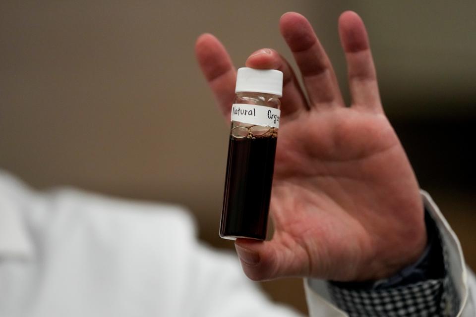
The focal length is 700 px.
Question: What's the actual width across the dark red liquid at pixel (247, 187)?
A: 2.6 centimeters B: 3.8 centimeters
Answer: A: 2.6 centimeters

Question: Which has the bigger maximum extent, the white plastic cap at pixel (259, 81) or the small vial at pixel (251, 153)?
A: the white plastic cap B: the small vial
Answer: B: the small vial

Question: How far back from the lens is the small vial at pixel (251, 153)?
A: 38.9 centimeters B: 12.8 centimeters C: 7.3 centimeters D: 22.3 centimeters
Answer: A: 38.9 centimeters

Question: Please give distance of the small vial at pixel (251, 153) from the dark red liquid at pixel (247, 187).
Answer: 1.9 centimeters

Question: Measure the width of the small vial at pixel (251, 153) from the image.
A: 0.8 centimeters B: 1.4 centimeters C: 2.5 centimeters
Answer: C: 2.5 centimeters

